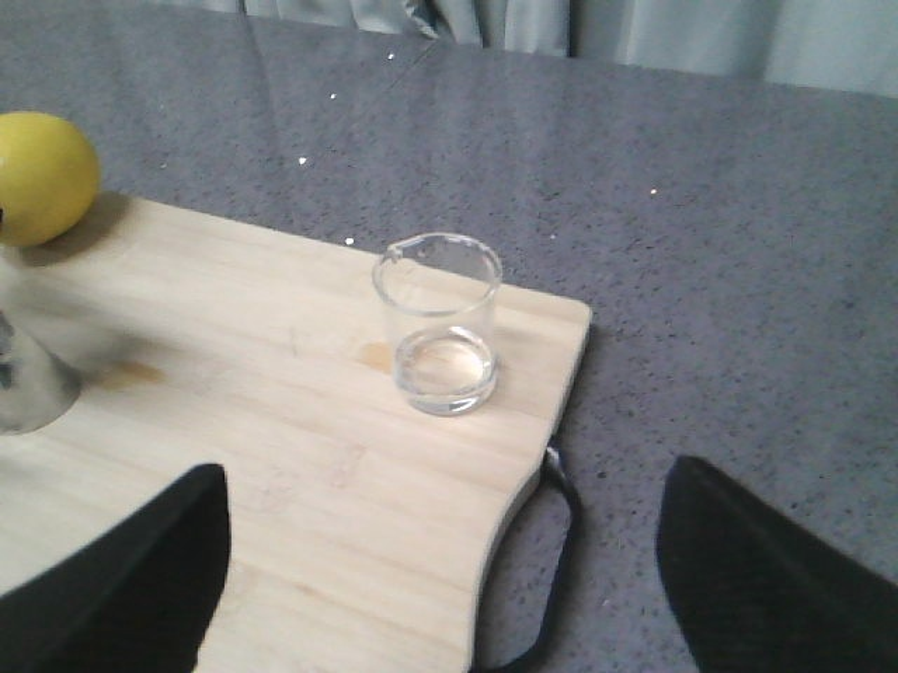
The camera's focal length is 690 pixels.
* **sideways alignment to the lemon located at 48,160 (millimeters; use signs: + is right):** -196
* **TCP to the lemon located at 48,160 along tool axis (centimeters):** 25.0
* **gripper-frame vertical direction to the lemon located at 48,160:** up
